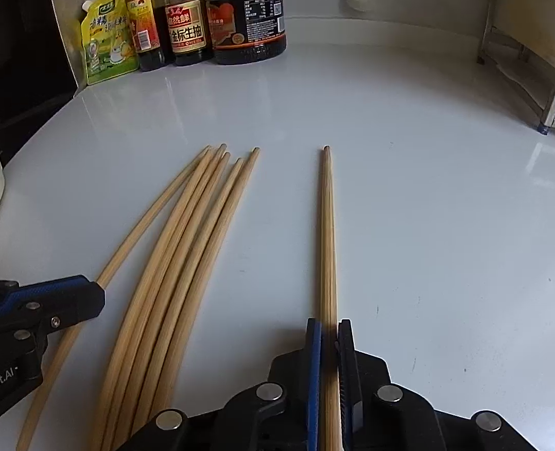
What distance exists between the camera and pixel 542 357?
9.8 centimetres

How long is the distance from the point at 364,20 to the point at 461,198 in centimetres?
35.0

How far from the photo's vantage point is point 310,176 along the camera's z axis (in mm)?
198

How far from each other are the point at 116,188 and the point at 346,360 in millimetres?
209

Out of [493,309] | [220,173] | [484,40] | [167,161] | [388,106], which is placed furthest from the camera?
[484,40]

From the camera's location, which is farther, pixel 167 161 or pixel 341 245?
pixel 167 161

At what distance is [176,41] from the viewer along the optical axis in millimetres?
384

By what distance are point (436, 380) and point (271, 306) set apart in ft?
0.259

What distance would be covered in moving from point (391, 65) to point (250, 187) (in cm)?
26.7

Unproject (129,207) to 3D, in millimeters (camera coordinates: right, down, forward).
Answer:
(-102, -14, 202)

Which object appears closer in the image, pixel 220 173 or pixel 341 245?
pixel 341 245

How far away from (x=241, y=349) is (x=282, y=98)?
232 mm

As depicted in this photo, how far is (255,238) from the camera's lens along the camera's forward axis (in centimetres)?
16.8

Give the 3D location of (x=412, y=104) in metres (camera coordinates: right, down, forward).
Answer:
(0.119, -0.114, 0.258)

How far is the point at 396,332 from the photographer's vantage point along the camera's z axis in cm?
12.2

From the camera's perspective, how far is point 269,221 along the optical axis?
175 mm

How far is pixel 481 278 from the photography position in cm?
13.2

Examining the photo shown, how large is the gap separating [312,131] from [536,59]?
0.378 metres

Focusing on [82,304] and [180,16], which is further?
[180,16]

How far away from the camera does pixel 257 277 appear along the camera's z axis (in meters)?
0.151

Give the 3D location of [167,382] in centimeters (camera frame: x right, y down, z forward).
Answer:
(-4.9, 6.4, 11.6)

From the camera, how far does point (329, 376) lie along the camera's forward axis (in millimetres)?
112

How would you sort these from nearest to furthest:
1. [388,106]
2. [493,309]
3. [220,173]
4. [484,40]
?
[493,309] → [220,173] → [388,106] → [484,40]
